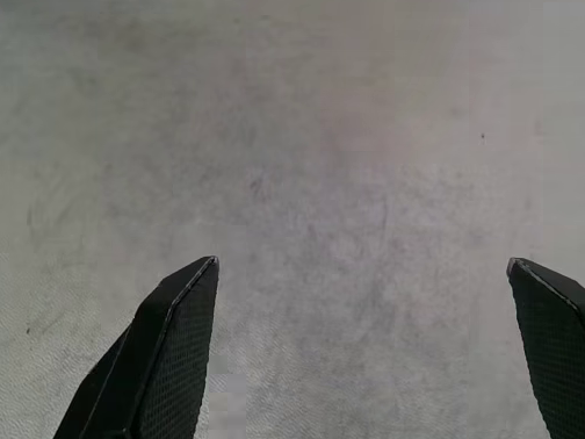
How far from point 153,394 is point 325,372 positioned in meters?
0.107

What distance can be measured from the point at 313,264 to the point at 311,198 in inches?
1.16

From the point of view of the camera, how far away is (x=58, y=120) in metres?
0.206

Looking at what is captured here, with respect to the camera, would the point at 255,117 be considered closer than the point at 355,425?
No

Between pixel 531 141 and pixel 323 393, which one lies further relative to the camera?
pixel 531 141

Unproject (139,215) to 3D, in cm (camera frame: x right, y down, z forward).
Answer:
(-6.0, -0.2, 18.5)

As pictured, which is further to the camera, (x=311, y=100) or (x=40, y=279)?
(x=311, y=100)

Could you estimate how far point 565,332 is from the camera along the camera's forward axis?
0.261ft

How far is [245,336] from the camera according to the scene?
0.560 ft

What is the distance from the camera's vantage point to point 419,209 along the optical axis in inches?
7.68

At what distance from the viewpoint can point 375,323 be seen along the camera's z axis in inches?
6.84

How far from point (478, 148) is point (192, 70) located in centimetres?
14.4

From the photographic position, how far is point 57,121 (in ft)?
0.675

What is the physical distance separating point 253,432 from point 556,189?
0.545 ft

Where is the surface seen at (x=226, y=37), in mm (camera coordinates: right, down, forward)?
(-34, -96, 240)

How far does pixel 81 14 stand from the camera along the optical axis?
0.242 metres

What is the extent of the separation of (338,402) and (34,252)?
0.126 metres

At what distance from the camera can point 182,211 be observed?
0.187 m

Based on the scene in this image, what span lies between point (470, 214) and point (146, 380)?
162 mm

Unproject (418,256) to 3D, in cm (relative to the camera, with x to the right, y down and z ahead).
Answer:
(5.2, 1.5, 18.6)

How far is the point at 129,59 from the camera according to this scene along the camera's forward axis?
227 mm
